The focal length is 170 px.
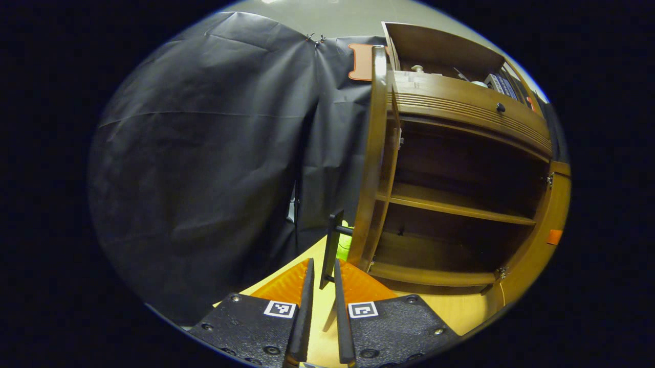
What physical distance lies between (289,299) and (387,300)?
0.153 ft

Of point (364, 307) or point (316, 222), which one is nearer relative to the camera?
point (364, 307)

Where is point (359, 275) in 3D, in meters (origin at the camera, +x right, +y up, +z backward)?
(0.021, -0.066, -0.090)

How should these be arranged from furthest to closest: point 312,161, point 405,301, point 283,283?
point 312,161
point 283,283
point 405,301

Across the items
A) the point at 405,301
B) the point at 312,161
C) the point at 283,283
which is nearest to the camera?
the point at 405,301

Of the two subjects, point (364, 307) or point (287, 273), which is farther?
point (287, 273)

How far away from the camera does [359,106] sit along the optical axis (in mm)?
277

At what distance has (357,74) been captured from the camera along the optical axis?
0.26 meters

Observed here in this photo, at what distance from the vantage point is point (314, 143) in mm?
273

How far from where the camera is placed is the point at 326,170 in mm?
283

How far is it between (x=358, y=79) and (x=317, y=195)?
0.28 meters

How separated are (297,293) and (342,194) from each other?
241mm

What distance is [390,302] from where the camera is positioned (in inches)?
1.95

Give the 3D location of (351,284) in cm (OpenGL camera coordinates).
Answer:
(1.4, -6.5, -7.9)

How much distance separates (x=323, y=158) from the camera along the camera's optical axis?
0.916 feet

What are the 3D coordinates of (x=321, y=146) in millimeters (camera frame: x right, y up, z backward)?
(-9, 79, -277)

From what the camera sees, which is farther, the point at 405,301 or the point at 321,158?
the point at 321,158

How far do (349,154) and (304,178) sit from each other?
3.75 inches

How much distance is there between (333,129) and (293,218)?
19.9cm

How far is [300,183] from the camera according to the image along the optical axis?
282 millimetres

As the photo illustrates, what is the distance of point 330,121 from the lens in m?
0.28

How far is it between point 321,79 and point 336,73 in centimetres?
4.3

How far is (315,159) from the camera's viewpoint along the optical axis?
0.909ft
